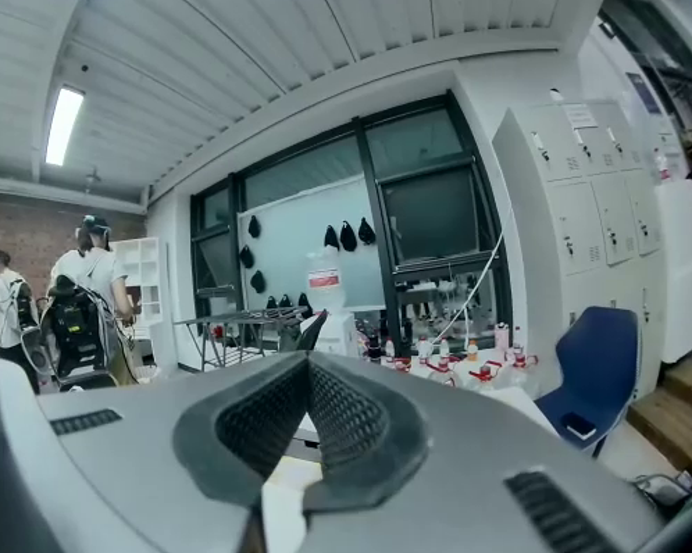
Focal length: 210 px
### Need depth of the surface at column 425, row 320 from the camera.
6.1 feet.

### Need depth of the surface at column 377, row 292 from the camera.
6.2 feet.

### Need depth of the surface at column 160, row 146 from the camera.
5.4 feet.

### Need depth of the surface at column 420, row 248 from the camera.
6.1 feet.

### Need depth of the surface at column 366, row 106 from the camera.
5.3 feet.

